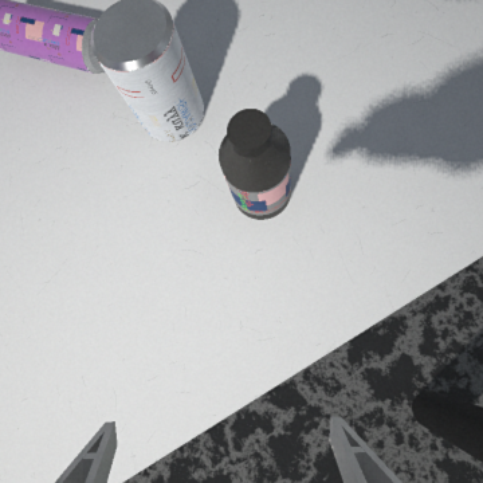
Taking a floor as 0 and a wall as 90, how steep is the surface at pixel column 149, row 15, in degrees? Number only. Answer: 0
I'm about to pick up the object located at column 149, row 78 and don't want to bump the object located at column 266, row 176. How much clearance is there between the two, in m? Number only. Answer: 0.067
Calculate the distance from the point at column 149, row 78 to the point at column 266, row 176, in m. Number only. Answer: 0.120
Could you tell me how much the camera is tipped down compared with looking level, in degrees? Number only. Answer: 75
